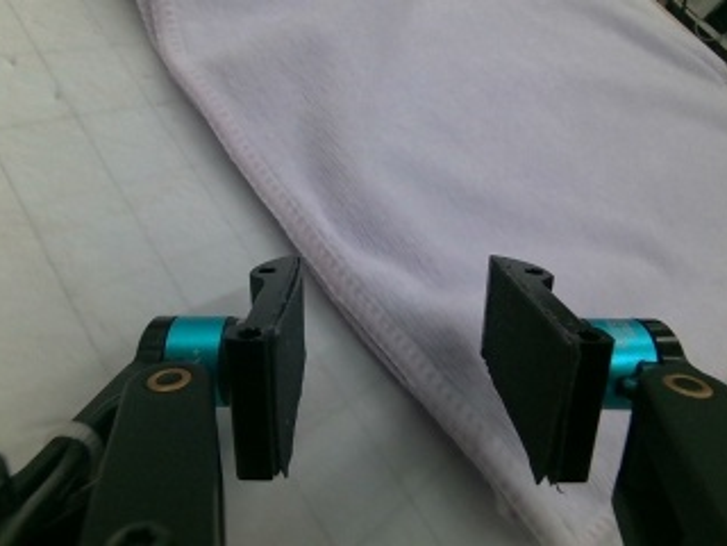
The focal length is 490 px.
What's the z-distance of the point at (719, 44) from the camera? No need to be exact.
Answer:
259 cm
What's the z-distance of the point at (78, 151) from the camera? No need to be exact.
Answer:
12 cm
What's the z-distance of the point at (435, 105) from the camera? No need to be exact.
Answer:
18 cm
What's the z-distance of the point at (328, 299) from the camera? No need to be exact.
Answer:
11 cm
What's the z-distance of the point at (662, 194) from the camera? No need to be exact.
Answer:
22 cm
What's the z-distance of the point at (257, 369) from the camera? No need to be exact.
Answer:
7 cm
